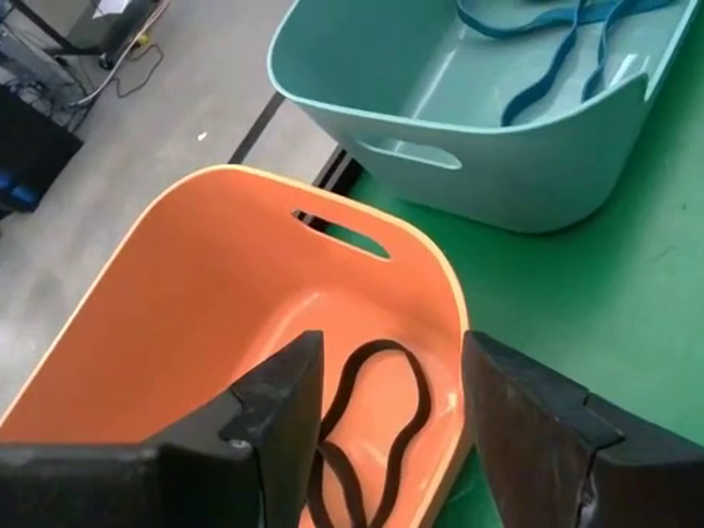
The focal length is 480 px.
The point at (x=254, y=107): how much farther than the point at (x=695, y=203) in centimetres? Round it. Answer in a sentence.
The range offset of the point at (x=254, y=107) beyond the point at (x=695, y=203) is 160 cm.
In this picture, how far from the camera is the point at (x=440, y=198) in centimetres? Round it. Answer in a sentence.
The point at (x=440, y=198) is at a depth of 28 cm.
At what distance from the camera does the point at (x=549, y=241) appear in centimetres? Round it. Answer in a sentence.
The point at (x=549, y=241) sits 27 cm from the camera.
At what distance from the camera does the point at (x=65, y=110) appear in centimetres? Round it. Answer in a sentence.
The z-distance from the camera to the point at (x=65, y=110) is 243 cm.
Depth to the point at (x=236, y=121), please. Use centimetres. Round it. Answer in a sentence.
The distance between the lens and the point at (x=236, y=121) is 186 cm.
